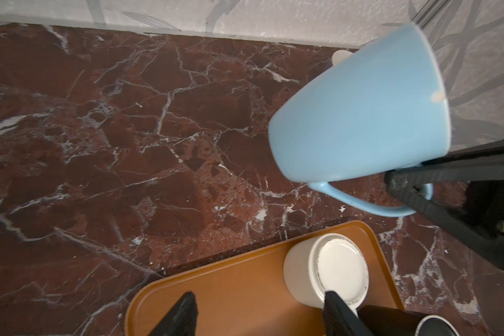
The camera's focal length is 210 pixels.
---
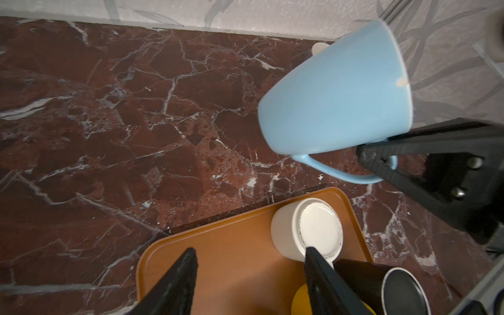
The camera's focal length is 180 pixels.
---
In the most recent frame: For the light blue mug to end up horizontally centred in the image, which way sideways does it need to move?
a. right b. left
b. left
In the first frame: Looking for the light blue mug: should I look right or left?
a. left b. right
b. right
